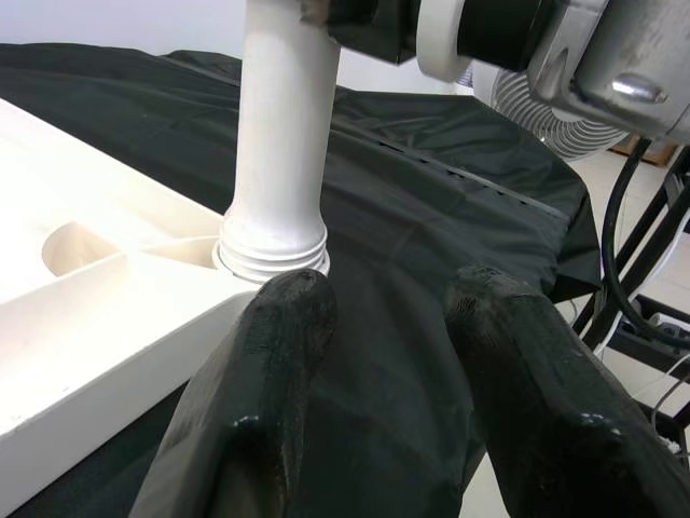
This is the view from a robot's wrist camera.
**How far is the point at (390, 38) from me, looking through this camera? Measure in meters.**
0.134

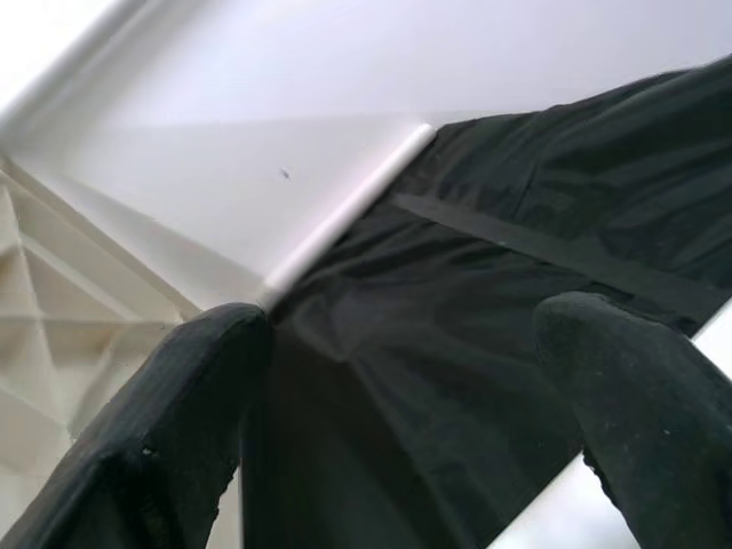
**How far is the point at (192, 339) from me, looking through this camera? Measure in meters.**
0.076

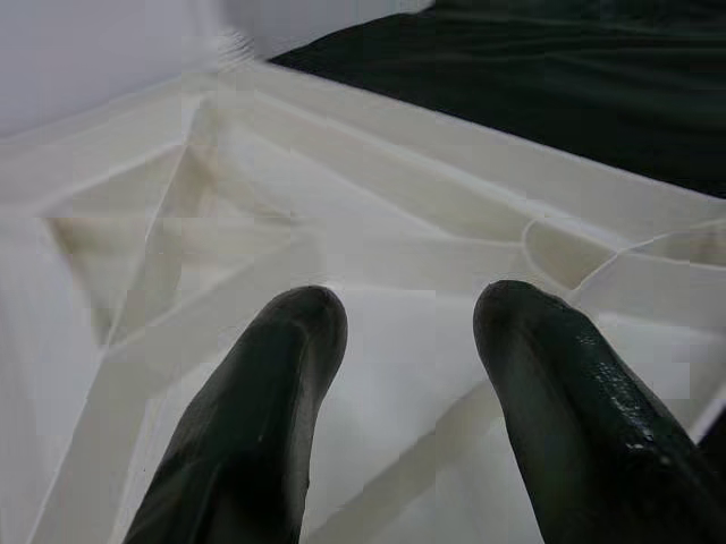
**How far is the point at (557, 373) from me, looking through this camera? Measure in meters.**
0.066

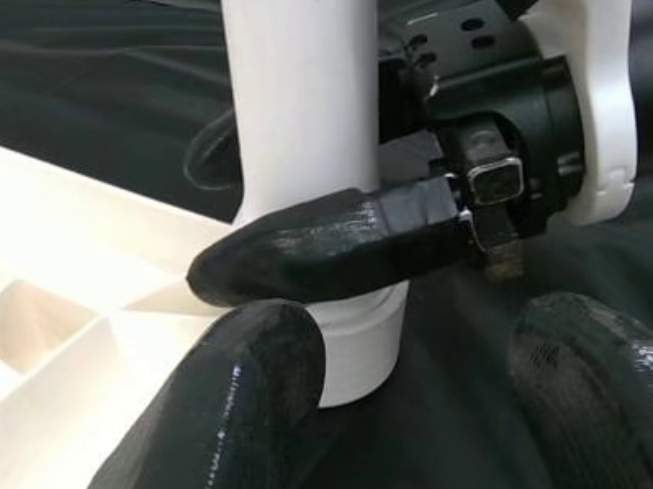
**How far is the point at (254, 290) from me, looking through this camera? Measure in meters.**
0.163

